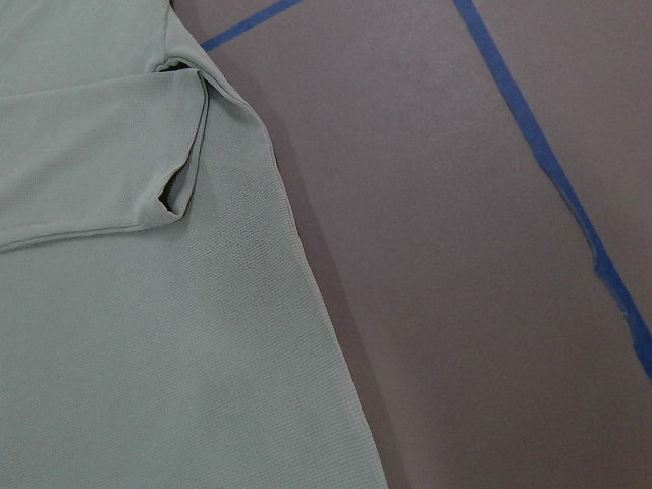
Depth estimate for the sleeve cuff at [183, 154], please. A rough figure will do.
Approx. 335 millimetres
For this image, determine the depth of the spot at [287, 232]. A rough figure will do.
Approx. 298 millimetres
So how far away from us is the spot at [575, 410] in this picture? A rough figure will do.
Approx. 228 millimetres
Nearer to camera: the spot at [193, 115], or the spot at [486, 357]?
The spot at [486, 357]
